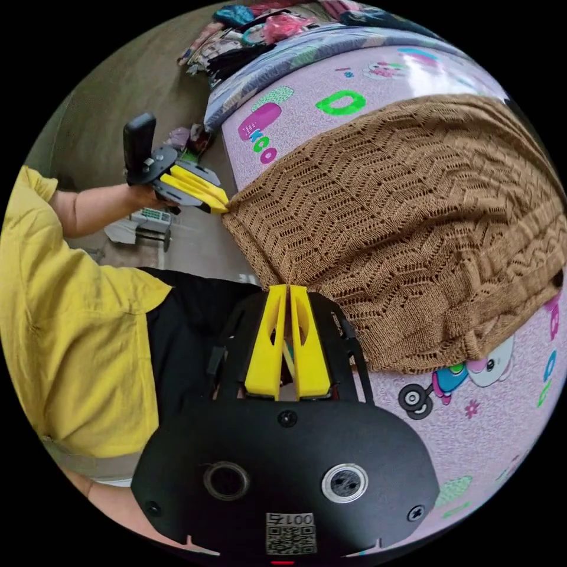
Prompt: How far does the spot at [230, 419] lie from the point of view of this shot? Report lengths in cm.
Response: 4.2 cm

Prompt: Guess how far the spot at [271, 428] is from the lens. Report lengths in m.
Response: 0.041 m

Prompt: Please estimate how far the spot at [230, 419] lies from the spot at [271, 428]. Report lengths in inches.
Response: 0.5 in

